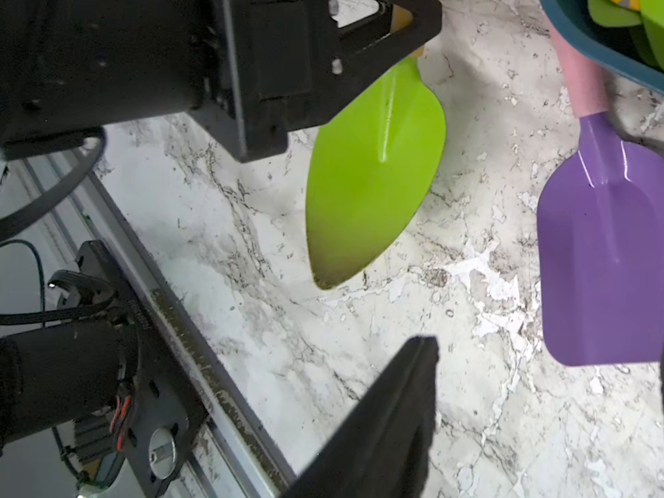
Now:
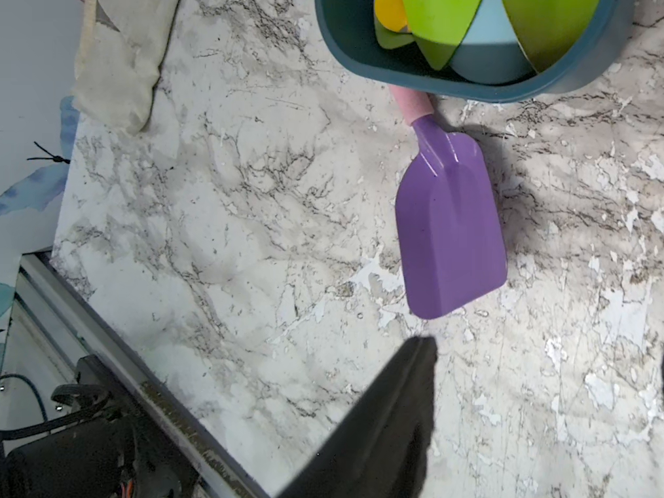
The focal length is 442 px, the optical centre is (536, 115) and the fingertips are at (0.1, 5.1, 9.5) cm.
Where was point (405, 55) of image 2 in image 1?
[614, 37]
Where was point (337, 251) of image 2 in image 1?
[433, 230]
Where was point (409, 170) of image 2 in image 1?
[560, 168]
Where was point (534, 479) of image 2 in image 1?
out of view
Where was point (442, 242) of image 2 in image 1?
[593, 271]
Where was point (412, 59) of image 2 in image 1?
[620, 45]
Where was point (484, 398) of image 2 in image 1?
[603, 466]
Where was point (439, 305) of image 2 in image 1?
[583, 350]
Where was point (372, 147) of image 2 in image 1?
[506, 122]
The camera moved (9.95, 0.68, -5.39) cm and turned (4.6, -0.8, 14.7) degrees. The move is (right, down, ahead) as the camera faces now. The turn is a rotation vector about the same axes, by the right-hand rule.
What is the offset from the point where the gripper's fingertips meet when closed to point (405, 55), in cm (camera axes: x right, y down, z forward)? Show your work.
Same point in image 1: (614, 37)
Lens distortion: small
With the camera's turn undone = (614, 37) rotated by (-4.6, 0.8, -14.7) degrees = (602, 55)
Disparity in x = 602 − 405 = 197 px
Pixels from centre = 602 − 536 = 66 px
Depth = (focal length × move right − pixels from centre × move ahead) ÷ disparity = (442 × 9.95 − 66 × (-5.39)) ÷ 197 = (4397.9 − (-355.74)) ÷ 197 = 4753.64 ÷ 197 = 24.1 cm
Right of the camera ≈ -7.2 cm
Down from the camera ≈ -3.1 cm
Offset = (right, down, depth) − fingertips = (-7.2, -3.1, 24.1) − (0.1, 5.1, 9.5) = (-7.3, -8.2, 14.6) cm
Would closing now pinch that exact spot? no
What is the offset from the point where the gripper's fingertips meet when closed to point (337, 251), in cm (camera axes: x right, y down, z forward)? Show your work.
Same point in image 1: (433, 230)
Lens distortion: small
With the camera's turn undone = (433, 230) rotated by (-4.6, 0.8, -14.7) degrees = (475, 290)
Disparity in x = 475 − 337 = 138 px
Pixels from centre = 475 − 536 = -61 px
Depth = (focal length × move right − pixels from centre × move ahead) ÷ disparity = (442 × 9.95 − (-61) × (-5.39)) ÷ 138 = (4397.9 − 328.79) ÷ 138 = 4069.11 ÷ 138 = 29.5 cm
Right of the camera ≈ -13.3 cm
Down from the camera ≈ 8.5 cm
Offset = (right, down, depth) − fingertips = (-13.3, 8.5, 29.5) − (0.1, 5.1, 9.5) = (-13.4, 3.4, 20.0) cm
Would closing now pinch that exact spot? no
